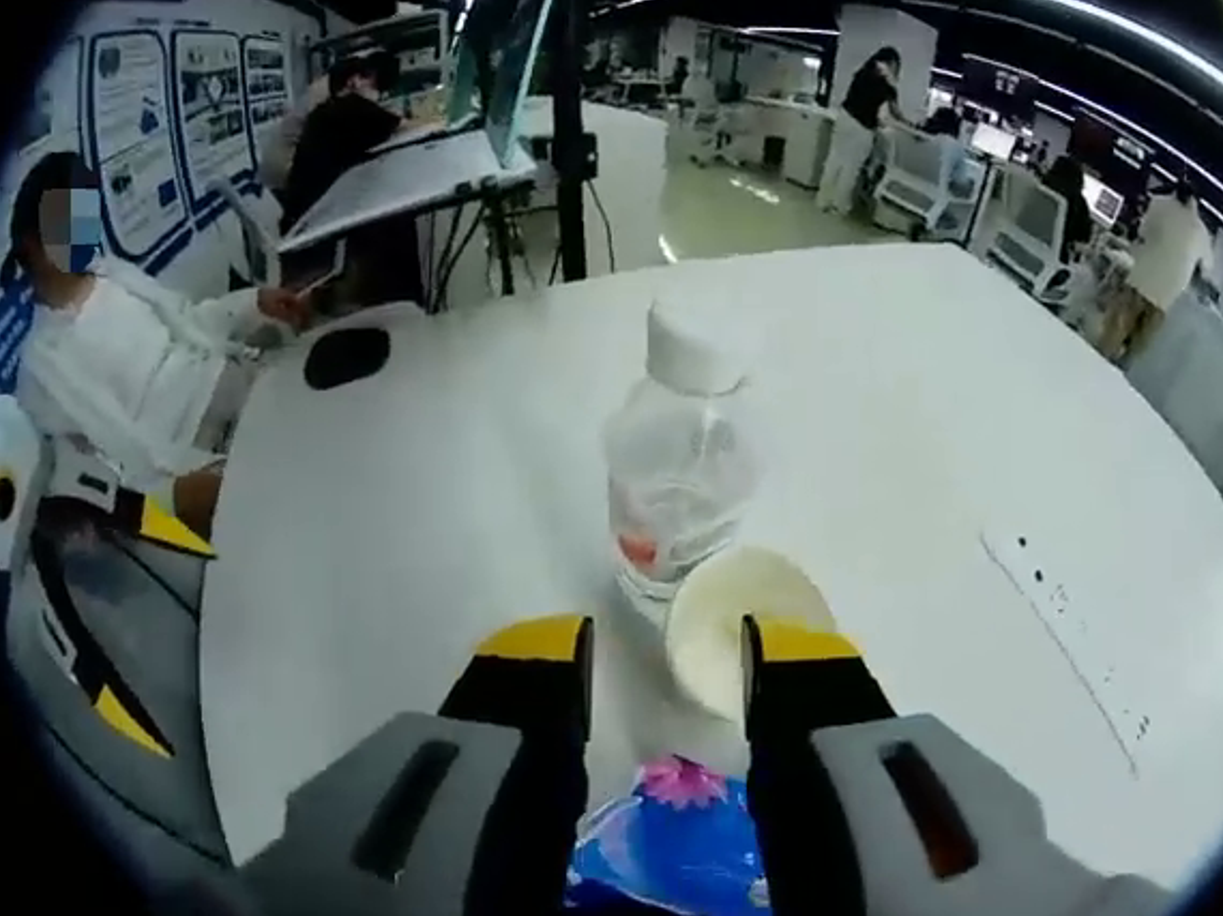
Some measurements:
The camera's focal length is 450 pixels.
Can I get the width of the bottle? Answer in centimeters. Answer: Maybe 5.4 cm.
